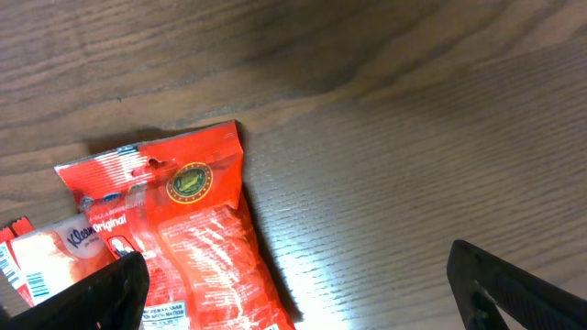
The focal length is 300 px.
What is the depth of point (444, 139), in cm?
20.2
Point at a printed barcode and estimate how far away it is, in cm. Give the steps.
Location: (35, 280)
Edges: (33, 273), (41, 296)
Apparent size = √((41 − 33)² + (296 − 273)²) = 24 px
Physical size ≈ 1.3 cm
Distance from the camera = focal length × physical size ÷ apparent size = 300 × 1.3 ÷ 24 = 16.2 cm
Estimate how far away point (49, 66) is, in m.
0.200
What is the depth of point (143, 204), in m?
0.177
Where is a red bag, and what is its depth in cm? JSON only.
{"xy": [156, 189], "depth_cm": 18.1}
